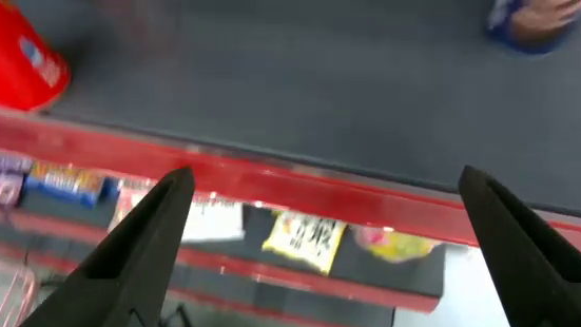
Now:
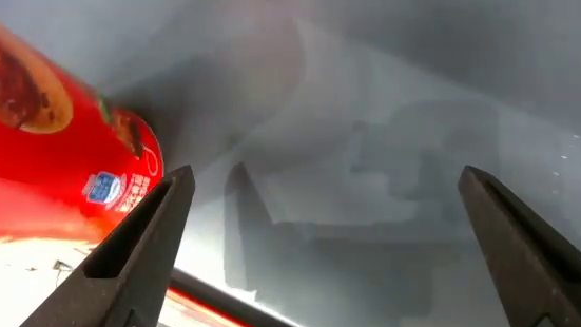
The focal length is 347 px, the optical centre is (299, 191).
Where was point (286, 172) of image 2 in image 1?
[130, 60]
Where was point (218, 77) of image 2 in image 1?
[93, 29]
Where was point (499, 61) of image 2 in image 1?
[240, 0]
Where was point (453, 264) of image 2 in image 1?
[222, 81]
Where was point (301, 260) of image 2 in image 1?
[139, 94]
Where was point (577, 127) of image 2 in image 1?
[282, 17]
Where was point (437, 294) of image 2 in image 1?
[214, 94]
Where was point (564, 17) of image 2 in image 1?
out of view
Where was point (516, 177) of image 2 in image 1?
[252, 42]
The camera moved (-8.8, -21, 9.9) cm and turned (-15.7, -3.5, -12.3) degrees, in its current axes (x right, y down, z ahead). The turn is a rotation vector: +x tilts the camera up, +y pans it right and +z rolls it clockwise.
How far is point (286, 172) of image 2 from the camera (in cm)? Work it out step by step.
In image 1: (130, 60)
Lens distortion: small
With the camera's turn undone = (130, 60) rotated by (15.7, 3.5, 12.3) degrees = (176, -97)
Parallax in y = -97 - 172 = -269 px
Pixels from centre = -97 - 191 = -288 px
Depth = (focal length * move down - pixels from centre * move ahead) / parallax = (347 * (-21) - (-288) * 9.9) / (-269) = (-7287 - (-2851.2)) / (-269) = -4435.8 / (-269) = 16.5 cm
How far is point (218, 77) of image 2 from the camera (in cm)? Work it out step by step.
In image 1: (93, 29)
Lens distortion: small
With the camera's turn undone = (93, 29) rotated by (15.7, 3.5, 12.3) degrees = (138, -148)
Parallax in y = -148 - 77 = -225 px
Pixels from centre = -148 - 191 = -339 px
Depth = (focal length * move down - pixels from centre * move ahead) / parallax = (347 * (-21) - (-339) * 9.9) / (-225) = (-7287 - (-3356.1)) / (-225) = -3930.9 / (-225) = 17.5 cm
